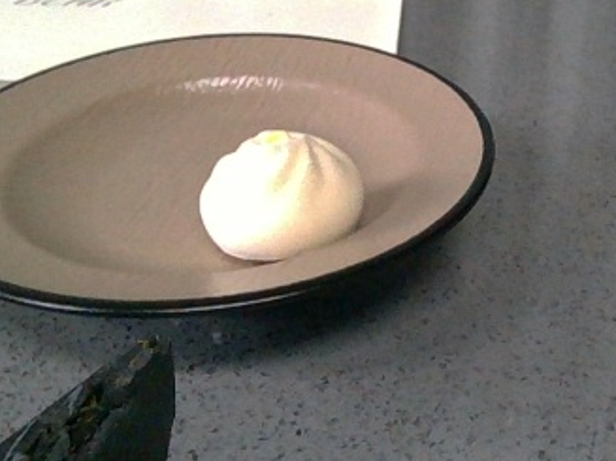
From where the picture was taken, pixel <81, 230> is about 30.9 cm away.
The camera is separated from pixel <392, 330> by 27.5 cm.
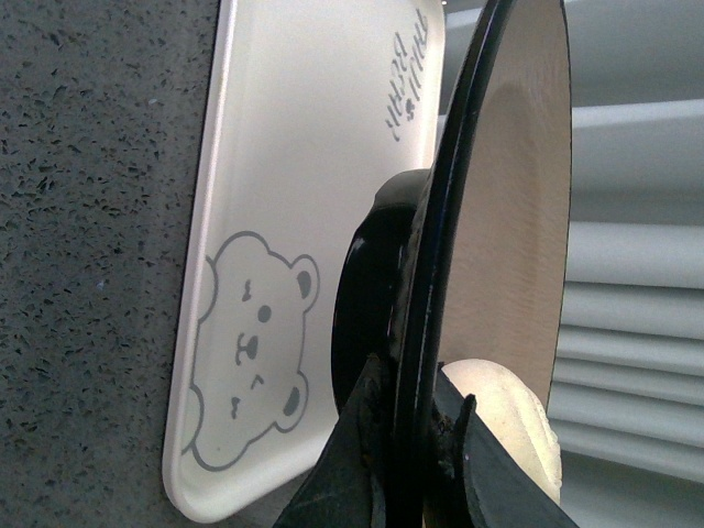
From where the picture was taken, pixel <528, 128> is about 18.1 cm away.
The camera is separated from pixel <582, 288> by 38.8 cm.
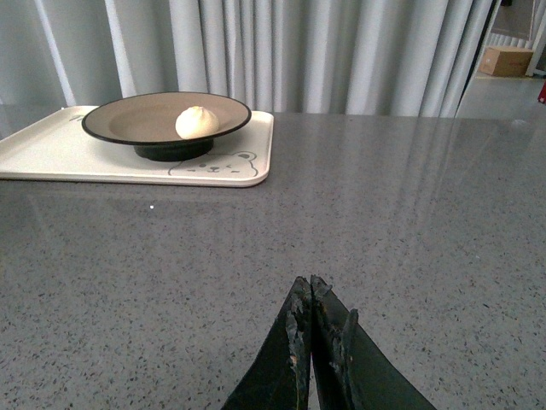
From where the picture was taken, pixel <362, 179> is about 43.4 cm away.
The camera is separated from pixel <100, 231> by 32.7 cm.
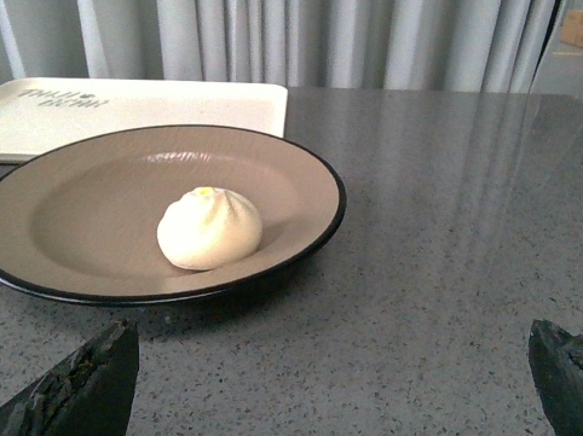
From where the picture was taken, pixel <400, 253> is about 33.4 cm away.
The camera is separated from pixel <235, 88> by 65.6 cm.
